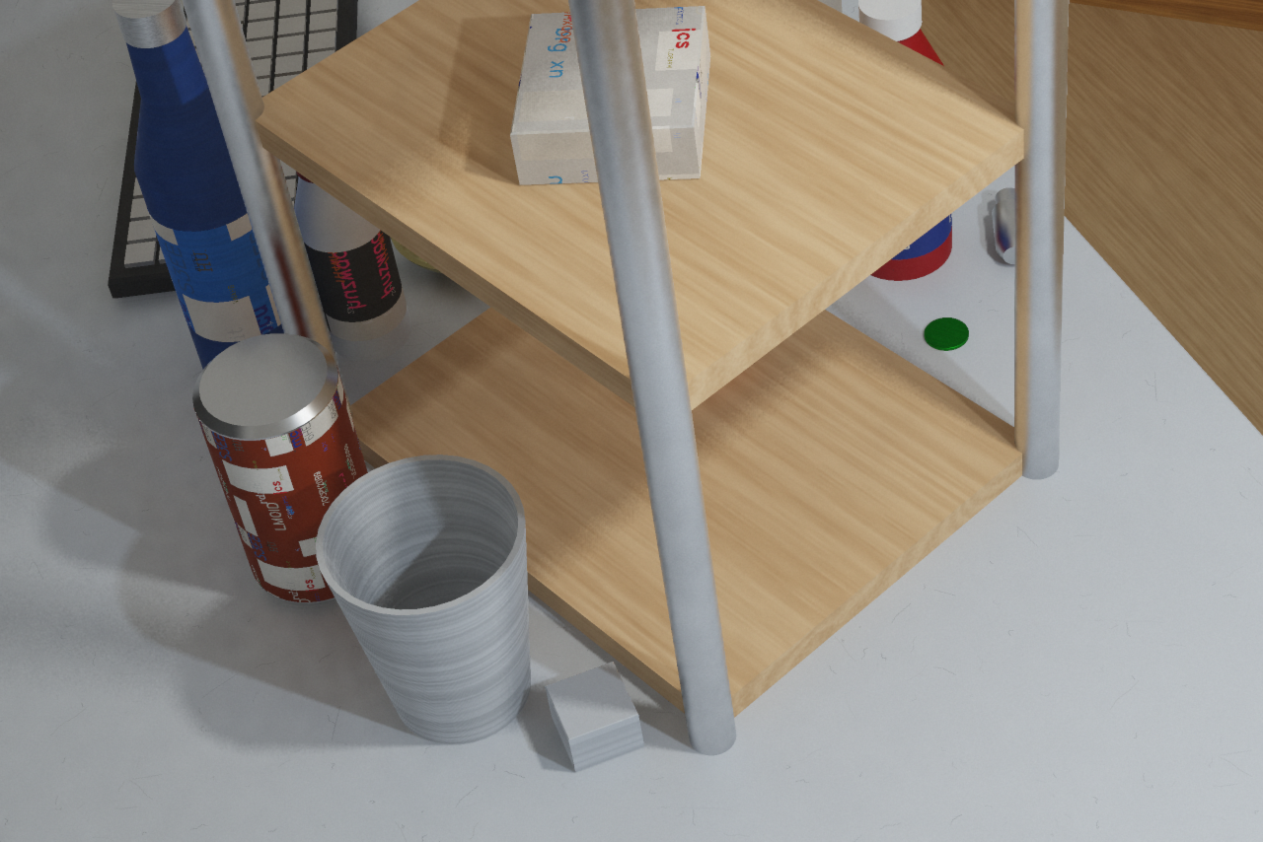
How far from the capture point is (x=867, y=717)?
1.047 m

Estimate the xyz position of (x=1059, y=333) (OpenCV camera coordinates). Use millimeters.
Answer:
(192, -39, 1067)

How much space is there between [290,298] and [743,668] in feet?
0.905

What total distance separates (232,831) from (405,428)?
23.2 centimetres

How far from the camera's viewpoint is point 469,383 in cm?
119.8

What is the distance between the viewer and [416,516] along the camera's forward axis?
1053mm

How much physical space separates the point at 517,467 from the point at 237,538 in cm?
14.2

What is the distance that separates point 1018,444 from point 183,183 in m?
0.414

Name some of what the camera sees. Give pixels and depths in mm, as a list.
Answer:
- coin (946, 333): 1202 mm
- bottle (352, 276): 1197 mm

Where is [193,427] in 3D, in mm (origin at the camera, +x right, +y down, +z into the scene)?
(-224, 3, 1221)

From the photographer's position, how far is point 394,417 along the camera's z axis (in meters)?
1.187

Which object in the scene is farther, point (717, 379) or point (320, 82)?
point (320, 82)

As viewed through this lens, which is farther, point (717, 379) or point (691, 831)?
point (691, 831)

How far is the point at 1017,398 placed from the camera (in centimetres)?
110.0

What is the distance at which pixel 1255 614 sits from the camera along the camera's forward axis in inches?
41.77

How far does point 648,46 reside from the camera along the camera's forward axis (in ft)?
3.286

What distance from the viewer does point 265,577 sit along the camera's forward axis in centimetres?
112.0
